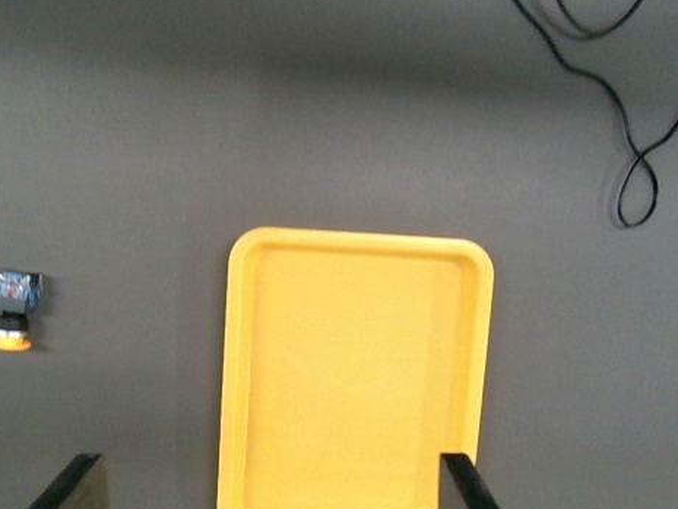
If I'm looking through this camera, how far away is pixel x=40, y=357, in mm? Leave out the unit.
571
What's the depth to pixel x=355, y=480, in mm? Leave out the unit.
608
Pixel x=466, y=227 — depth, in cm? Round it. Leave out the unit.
61
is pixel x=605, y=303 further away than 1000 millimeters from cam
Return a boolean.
False
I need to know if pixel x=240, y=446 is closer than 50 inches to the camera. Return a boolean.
True
